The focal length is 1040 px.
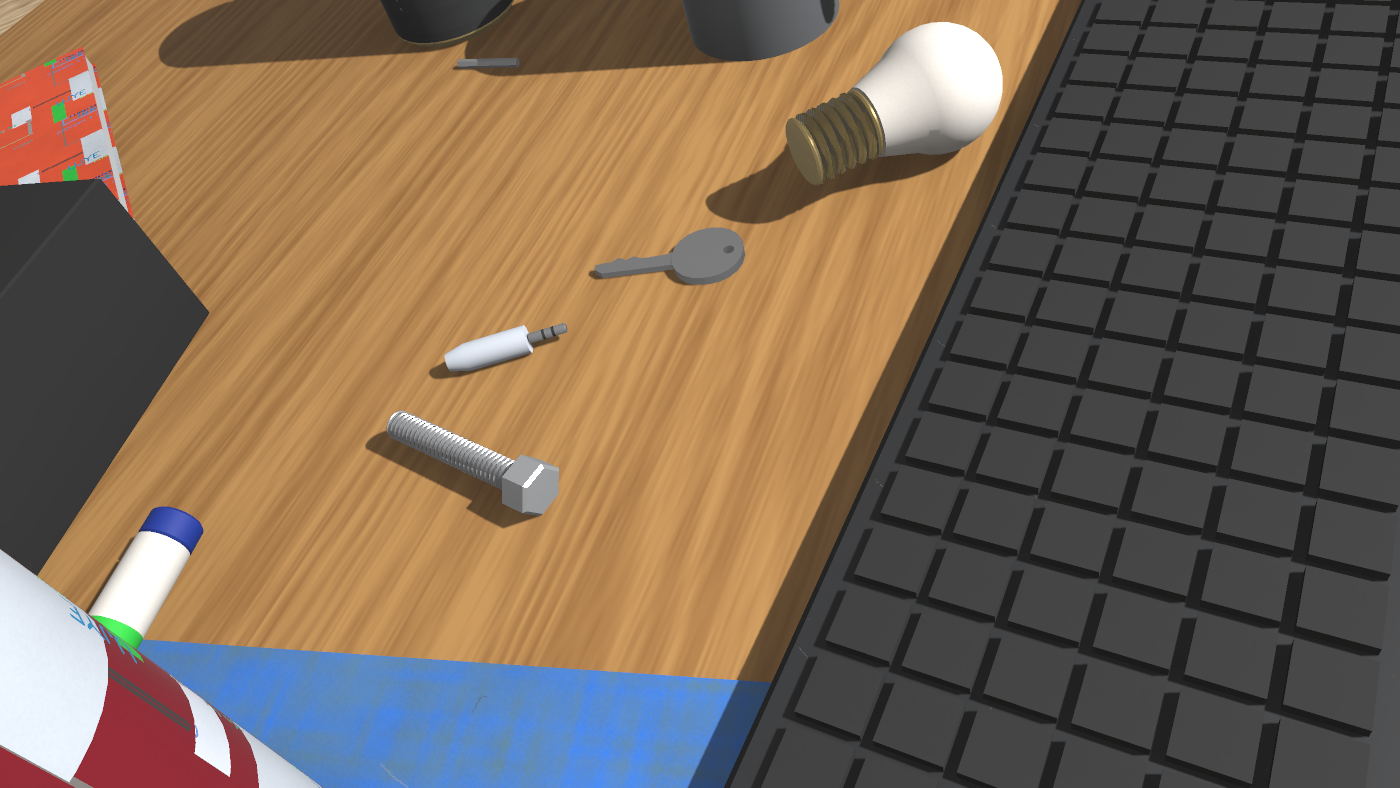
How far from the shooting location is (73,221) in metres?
0.36

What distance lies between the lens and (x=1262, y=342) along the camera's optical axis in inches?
10.85

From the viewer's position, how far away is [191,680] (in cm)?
30.4

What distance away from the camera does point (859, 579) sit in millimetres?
259

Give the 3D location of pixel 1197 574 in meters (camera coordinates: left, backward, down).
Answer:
(-0.115, -0.242, 0.042)

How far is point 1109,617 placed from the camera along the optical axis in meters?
0.24

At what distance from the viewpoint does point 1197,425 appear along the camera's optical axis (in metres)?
0.26

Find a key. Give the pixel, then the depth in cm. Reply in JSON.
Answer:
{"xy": [688, 258], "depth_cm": 37.1}

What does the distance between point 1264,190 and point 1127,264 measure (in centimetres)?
5.0

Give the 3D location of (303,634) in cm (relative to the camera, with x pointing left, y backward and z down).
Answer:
(11.7, -30.6, 7.1)

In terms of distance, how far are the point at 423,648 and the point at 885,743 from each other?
135mm

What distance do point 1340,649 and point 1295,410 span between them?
0.208ft

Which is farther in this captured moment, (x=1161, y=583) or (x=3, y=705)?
(x=1161, y=583)

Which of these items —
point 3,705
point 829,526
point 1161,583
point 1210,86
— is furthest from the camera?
point 1210,86

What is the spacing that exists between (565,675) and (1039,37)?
0.31 metres

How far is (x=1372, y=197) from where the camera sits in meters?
0.30

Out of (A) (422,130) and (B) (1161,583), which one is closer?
(B) (1161,583)

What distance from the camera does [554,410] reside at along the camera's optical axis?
34.2 centimetres
